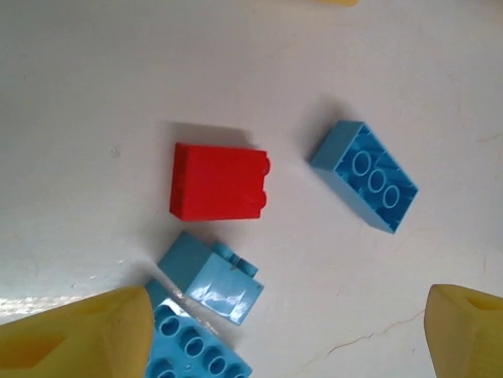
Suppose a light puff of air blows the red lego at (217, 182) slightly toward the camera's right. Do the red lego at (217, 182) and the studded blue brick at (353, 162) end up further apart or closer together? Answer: closer together
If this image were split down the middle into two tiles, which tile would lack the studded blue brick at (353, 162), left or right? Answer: left
